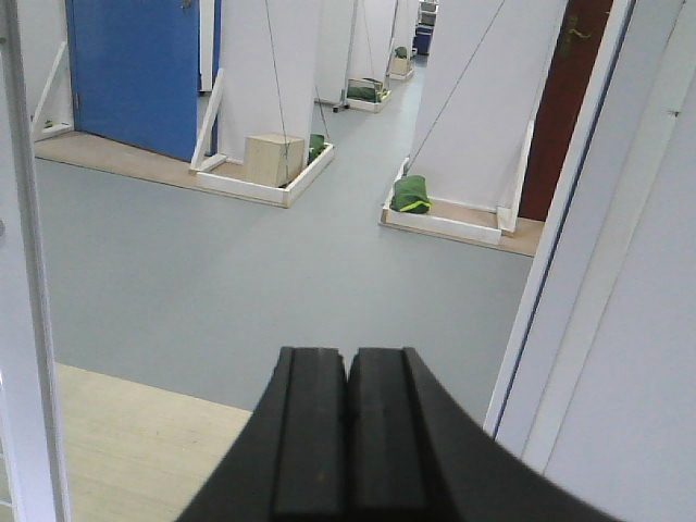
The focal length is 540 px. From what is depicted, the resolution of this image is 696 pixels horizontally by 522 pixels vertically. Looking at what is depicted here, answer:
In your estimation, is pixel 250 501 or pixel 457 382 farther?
pixel 457 382

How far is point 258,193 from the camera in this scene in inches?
113.67

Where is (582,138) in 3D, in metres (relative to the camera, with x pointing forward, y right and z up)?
(0.495, 0.211, 0.094)

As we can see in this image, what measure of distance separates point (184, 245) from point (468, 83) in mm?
1750

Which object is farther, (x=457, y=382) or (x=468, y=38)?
(x=468, y=38)

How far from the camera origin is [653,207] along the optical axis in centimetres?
49.8

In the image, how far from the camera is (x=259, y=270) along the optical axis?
2.211 meters

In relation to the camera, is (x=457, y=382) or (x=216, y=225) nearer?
(x=457, y=382)

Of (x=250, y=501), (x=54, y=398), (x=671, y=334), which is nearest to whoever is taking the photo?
(x=250, y=501)

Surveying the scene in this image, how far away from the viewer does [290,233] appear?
2.588 m

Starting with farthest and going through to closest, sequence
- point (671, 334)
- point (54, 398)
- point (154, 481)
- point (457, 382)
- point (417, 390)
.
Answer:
point (457, 382) → point (154, 481) → point (54, 398) → point (671, 334) → point (417, 390)

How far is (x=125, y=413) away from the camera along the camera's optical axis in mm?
1404

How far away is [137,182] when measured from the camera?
2929 mm

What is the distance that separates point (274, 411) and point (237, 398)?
4.970 ft

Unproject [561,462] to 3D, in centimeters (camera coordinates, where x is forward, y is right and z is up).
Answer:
(61.8, 23.9, -25.0)

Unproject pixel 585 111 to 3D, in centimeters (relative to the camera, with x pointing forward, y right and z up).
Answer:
(49.6, 21.4, 11.9)

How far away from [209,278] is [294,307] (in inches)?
14.48

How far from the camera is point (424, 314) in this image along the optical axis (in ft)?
6.798

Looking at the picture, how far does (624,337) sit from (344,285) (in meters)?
1.667

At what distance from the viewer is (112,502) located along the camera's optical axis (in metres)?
1.166

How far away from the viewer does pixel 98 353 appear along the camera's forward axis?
1612 millimetres

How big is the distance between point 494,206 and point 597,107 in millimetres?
2797

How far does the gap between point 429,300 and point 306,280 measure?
0.503 meters
